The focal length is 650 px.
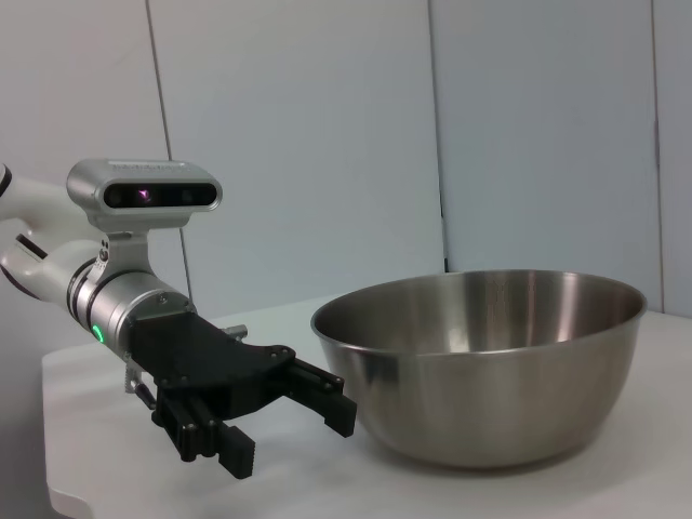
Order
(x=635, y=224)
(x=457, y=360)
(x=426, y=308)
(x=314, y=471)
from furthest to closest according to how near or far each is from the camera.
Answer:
(x=635, y=224) → (x=426, y=308) → (x=314, y=471) → (x=457, y=360)

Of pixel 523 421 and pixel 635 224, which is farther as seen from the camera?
pixel 635 224

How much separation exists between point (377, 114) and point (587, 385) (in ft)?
2.077

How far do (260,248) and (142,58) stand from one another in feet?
0.906

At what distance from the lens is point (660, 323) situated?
660mm

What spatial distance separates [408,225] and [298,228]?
17.5cm

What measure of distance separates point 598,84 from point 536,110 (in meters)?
0.096

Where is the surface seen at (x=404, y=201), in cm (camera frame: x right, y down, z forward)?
(7.7, -8.9, 97.4)

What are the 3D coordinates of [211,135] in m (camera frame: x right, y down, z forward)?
(-0.182, -0.161, 0.840)

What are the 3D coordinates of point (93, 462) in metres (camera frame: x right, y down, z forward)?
(-0.187, 0.145, 0.477)

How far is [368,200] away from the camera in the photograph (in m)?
0.948

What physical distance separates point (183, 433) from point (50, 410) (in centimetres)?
33.6

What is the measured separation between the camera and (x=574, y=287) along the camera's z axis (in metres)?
0.486

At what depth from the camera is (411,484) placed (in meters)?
0.400

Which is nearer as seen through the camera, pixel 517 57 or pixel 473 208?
pixel 517 57

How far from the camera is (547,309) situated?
0.499 meters

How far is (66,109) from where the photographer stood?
2.518 ft

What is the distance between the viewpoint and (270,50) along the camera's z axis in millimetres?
855

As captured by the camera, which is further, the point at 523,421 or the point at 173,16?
the point at 173,16

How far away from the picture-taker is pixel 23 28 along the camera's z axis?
2.420 feet

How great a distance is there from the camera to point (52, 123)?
2.504 ft

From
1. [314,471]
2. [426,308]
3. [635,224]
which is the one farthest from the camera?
[635,224]

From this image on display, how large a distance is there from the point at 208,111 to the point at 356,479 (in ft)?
1.854
